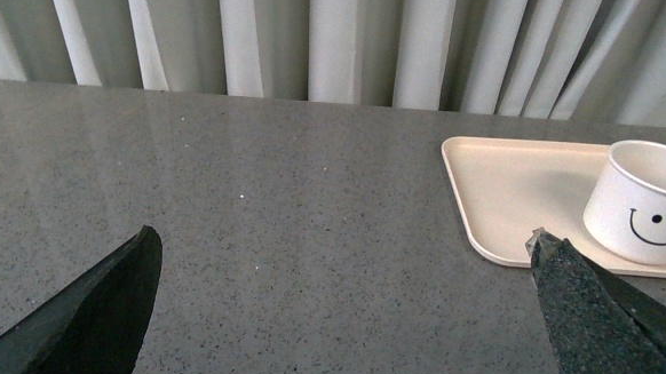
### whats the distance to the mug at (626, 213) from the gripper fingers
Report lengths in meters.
Around 0.413 metres

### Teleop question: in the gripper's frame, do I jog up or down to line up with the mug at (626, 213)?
Down

